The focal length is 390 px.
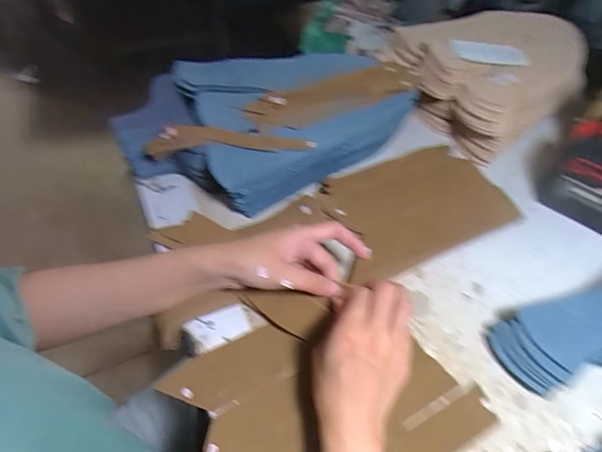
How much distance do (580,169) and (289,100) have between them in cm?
35.1

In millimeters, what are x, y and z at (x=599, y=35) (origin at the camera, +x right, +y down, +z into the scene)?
(885, -562, 1156)

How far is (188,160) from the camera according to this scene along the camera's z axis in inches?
18.53

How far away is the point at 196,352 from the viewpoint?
1.208 feet

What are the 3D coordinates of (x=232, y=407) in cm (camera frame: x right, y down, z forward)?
(-6.0, 15.9, 33.8)

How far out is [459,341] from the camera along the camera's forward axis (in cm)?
38.2

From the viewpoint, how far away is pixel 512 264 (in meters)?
0.440

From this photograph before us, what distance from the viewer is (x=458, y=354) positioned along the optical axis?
14.69 inches

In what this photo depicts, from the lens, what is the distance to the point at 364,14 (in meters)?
1.258

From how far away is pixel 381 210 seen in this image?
1.569ft

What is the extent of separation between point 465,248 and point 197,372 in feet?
1.058

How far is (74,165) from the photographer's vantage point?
6.164 feet

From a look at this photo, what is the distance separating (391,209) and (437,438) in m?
0.257

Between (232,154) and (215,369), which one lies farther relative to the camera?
(232,154)

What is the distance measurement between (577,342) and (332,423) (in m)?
0.249

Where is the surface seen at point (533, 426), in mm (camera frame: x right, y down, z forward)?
(210, 181, 333)

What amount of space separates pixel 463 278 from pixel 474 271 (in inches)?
0.73

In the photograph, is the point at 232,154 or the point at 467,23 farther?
the point at 467,23

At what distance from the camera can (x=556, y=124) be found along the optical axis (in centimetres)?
63.6

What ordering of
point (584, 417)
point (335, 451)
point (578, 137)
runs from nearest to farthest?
point (335, 451)
point (584, 417)
point (578, 137)

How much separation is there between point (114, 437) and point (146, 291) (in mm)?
133

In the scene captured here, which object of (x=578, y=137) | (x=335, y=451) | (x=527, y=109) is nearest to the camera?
(x=335, y=451)

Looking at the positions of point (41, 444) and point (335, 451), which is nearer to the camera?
point (41, 444)
